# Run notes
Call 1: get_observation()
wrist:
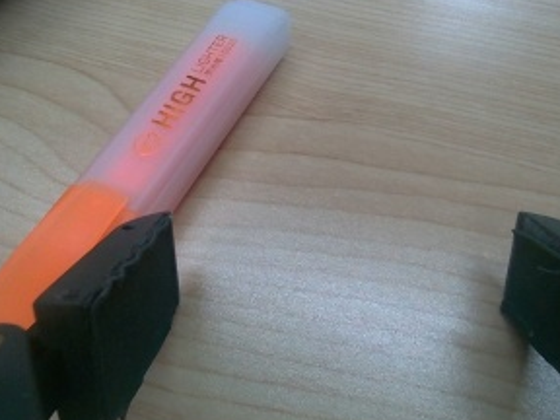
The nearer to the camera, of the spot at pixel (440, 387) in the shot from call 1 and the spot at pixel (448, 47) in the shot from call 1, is the spot at pixel (440, 387) in the shot from call 1.
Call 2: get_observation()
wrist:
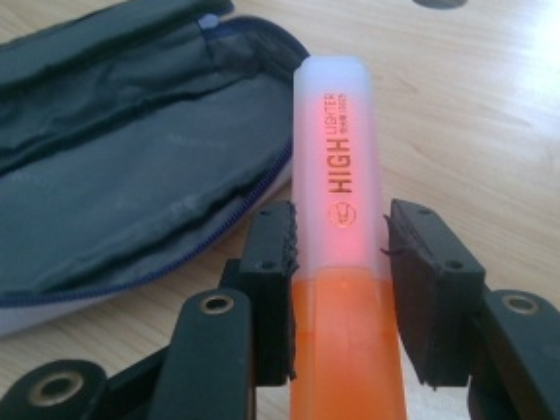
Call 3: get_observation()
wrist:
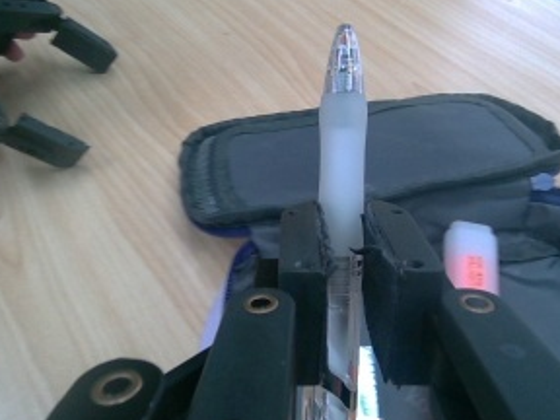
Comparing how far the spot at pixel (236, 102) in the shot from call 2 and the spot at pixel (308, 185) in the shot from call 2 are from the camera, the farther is the spot at pixel (236, 102) in the shot from call 2.
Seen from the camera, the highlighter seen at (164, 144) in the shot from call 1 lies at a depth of 11.0 centimeters.
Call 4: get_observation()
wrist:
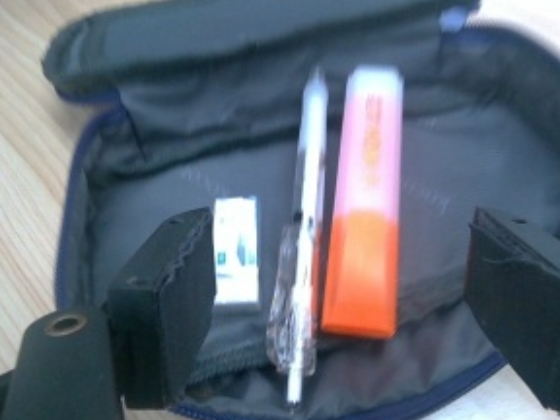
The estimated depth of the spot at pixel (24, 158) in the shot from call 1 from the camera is 12.7 centimeters.
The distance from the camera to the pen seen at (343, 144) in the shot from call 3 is 10.3 centimeters.
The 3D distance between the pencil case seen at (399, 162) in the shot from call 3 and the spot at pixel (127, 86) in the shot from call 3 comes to 21.2 centimeters.
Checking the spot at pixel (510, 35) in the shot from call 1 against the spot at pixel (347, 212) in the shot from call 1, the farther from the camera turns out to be the spot at pixel (510, 35) in the shot from call 1.
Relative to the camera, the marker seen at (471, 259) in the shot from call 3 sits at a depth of 20.0 centimeters.
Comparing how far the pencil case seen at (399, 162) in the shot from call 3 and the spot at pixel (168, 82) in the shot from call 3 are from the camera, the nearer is the pencil case seen at (399, 162) in the shot from call 3.
